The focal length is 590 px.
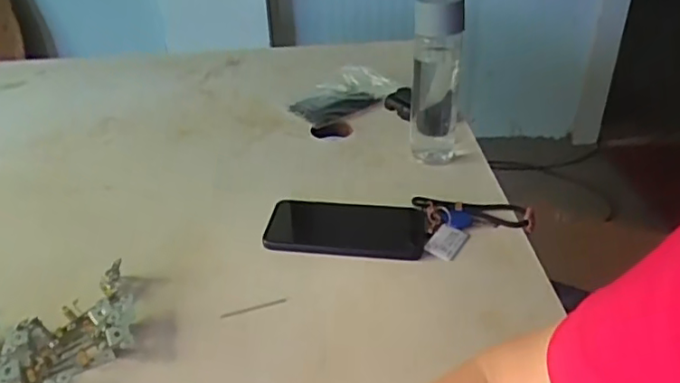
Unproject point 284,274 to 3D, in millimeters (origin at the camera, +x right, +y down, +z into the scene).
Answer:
(-56, 83, 588)

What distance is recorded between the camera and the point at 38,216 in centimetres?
72.9

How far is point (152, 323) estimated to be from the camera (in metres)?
0.526

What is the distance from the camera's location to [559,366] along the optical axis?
331 mm

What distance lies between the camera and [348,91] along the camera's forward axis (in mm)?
915

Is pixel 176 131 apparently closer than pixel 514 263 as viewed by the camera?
No

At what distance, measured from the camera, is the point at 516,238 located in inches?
24.46

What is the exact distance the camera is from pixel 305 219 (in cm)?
67.3

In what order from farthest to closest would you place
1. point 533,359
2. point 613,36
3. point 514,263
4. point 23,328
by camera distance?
point 613,36, point 514,263, point 23,328, point 533,359

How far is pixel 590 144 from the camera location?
228.4 cm

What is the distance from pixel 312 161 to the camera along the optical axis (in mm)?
784

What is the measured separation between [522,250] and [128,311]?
0.387 m

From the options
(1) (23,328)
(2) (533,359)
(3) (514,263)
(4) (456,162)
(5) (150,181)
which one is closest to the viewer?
(2) (533,359)

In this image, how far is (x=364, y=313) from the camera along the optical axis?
1.749 ft

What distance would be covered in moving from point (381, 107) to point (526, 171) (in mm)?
1534

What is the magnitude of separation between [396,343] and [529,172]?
1913mm

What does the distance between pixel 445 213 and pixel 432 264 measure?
0.257ft

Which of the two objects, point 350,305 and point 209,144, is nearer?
point 350,305

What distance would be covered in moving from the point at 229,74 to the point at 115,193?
0.359 m

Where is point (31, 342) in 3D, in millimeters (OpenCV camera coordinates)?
(-269, 132, 511)

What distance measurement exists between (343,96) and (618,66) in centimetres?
151.6

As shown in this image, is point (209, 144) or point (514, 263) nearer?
point (514, 263)

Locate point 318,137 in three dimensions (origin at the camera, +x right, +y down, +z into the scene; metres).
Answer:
(-0.030, -0.077, 0.840)
